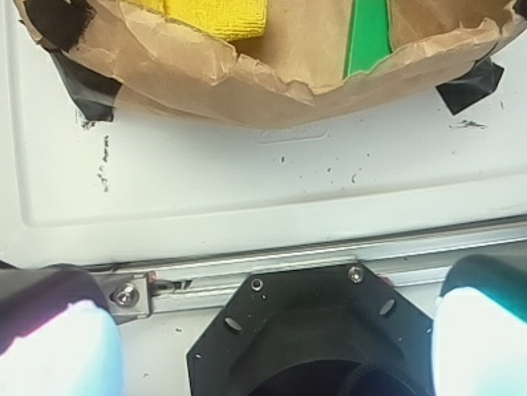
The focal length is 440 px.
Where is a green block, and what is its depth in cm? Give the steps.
Pixel: (369, 48)
Endpoints: (349, 34), (388, 34)
Size in the image = 388 - 349 = 39 px
True size: about 2.4 cm
Distance from the camera = focal length * true size / size in the image = 440 * 2.4 / 39 = 27.1 cm
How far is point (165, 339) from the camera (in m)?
0.285
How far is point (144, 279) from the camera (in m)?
0.278
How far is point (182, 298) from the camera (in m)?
0.281
